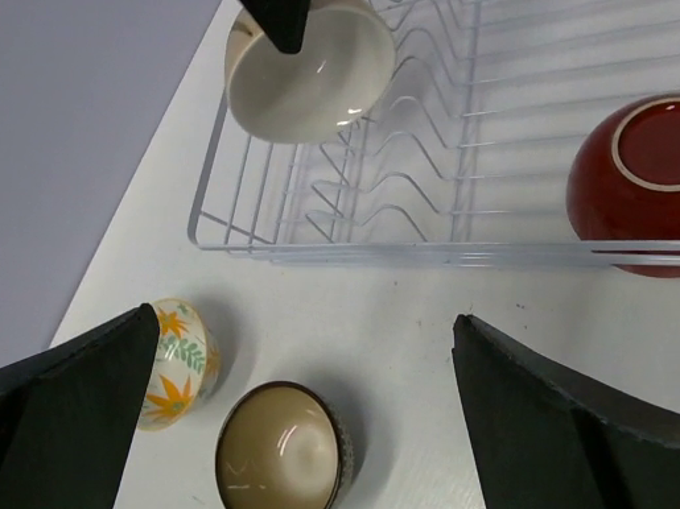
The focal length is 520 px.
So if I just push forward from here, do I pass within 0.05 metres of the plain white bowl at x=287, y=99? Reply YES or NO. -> NO
